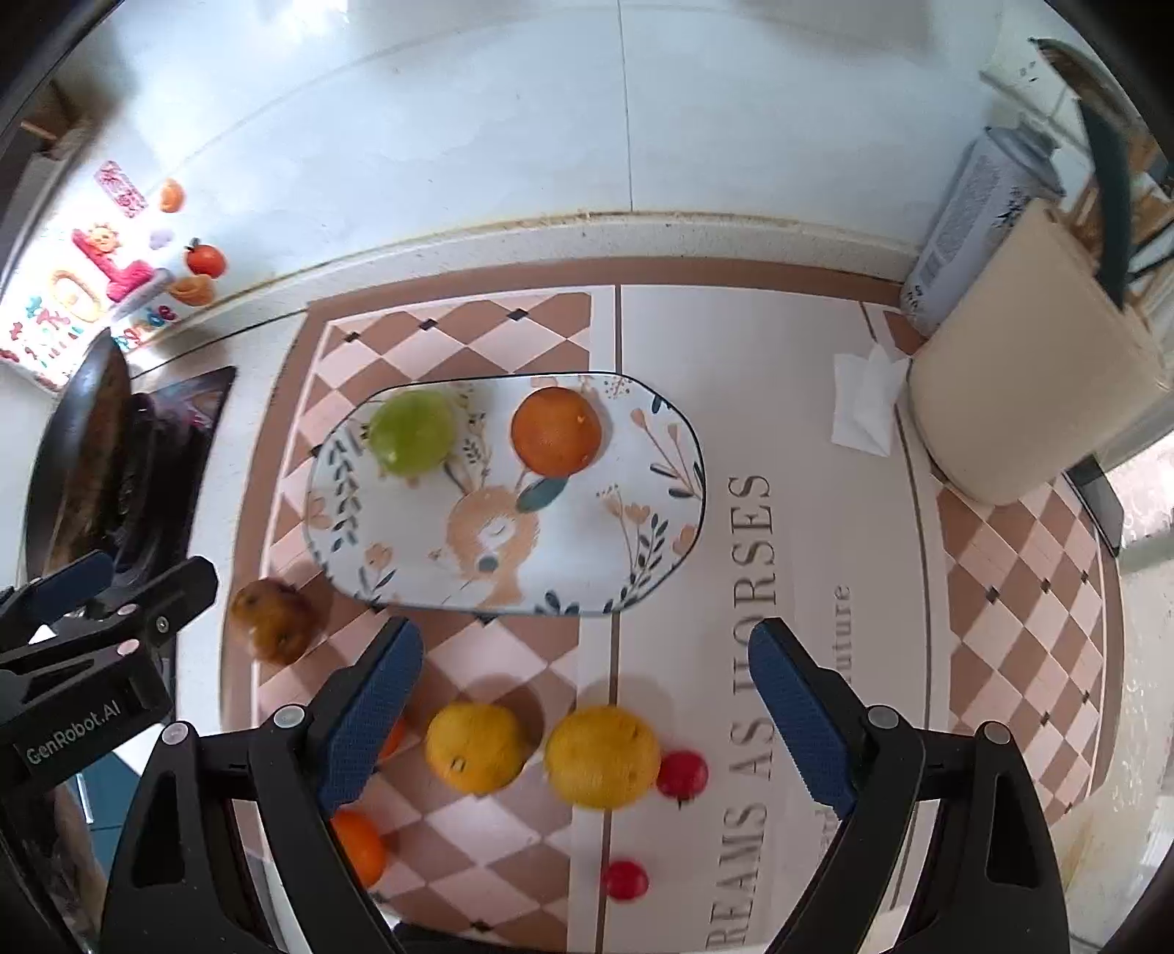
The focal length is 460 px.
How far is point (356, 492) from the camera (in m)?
0.30
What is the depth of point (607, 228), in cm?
32.9
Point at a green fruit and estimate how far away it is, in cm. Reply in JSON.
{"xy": [411, 431], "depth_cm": 26.6}
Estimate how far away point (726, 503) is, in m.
0.28
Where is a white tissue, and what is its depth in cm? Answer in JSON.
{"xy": [865, 403], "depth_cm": 27.7}
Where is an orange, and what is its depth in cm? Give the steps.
Position in the image: (555, 429)
Edges: (524, 400), (588, 464)
Size in pixels = √((588 − 524)² + (464 − 400)²) = 91 px
Physical size ≈ 5.3 cm
Distance = focal length × physical size ÷ size in pixels = 460 × 5.3 ÷ 91 = 26.8 cm
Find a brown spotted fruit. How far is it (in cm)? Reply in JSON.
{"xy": [275, 620], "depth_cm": 23.8}
